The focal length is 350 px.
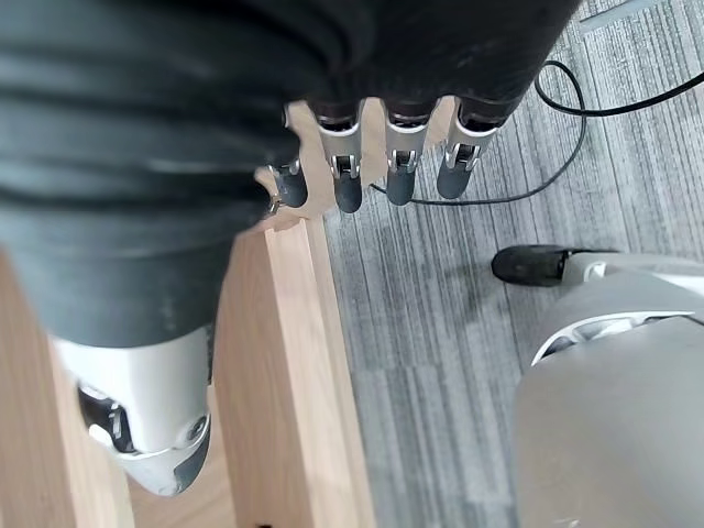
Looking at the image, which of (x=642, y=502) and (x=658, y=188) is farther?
(x=658, y=188)

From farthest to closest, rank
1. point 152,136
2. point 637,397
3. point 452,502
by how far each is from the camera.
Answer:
point 452,502
point 637,397
point 152,136

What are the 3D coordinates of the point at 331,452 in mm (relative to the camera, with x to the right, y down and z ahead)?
(-6, 340, 691)

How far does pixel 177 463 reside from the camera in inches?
3.02

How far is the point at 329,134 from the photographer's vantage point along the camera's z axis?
0.12m

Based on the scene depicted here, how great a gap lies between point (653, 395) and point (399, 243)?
58.8 centimetres

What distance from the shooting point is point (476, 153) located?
0.475 ft

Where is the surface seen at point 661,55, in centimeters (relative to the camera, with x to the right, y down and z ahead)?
(45.8, -31.4, 48.1)

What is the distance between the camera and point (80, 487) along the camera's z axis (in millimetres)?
429

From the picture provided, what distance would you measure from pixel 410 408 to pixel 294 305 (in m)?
0.31

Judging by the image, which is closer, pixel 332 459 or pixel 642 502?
pixel 642 502

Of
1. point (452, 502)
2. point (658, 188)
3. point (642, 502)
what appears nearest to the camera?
point (642, 502)

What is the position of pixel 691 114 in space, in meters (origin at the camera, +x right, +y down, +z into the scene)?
(0.485, -0.224, 0.467)

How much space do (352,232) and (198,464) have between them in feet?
2.20

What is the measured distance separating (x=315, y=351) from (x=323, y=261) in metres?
0.19

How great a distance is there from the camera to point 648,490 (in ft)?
0.30

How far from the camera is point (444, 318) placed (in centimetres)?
64.6

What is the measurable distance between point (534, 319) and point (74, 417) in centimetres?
67.6

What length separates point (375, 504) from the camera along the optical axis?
0.73 metres

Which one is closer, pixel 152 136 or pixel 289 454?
pixel 152 136

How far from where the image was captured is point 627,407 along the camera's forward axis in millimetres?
113

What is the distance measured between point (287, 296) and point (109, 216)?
697 millimetres

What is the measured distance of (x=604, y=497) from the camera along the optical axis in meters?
0.10
